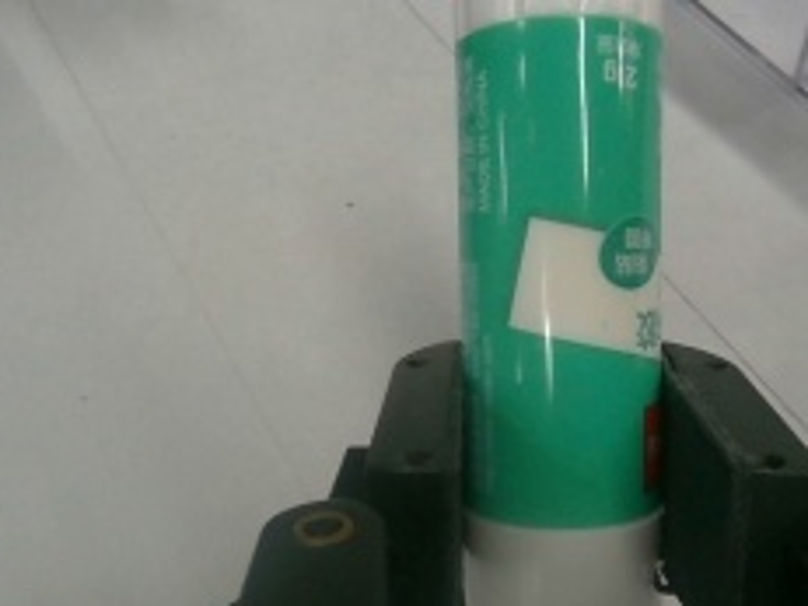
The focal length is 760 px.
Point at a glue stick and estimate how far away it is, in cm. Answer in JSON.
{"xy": [557, 1], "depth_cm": 8.4}
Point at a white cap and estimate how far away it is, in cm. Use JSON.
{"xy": [561, 600], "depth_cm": 8.8}
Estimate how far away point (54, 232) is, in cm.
20.1
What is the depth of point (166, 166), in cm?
20.5
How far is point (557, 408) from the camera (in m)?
0.086
